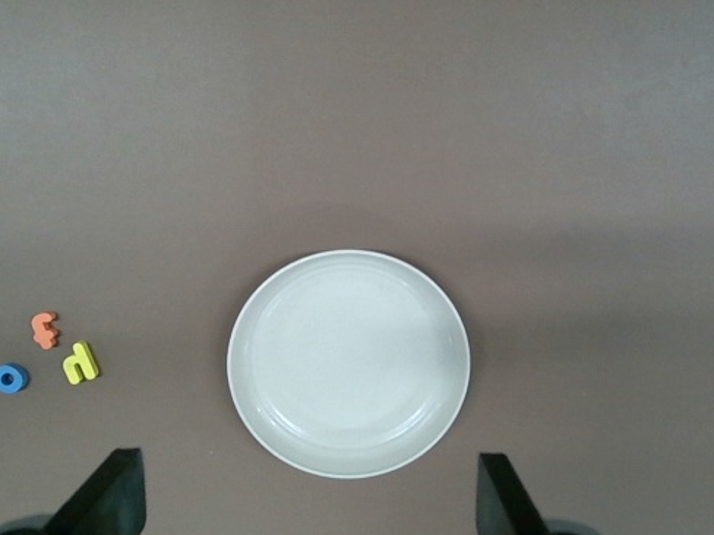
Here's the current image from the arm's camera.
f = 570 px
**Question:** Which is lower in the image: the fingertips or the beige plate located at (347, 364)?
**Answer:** The fingertips

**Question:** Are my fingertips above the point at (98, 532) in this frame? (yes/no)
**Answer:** Yes

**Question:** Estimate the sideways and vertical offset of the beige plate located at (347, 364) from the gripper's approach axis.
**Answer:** Right 0.9 centimeters, down 6.6 centimeters

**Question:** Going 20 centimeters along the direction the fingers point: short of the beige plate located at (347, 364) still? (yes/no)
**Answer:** Yes

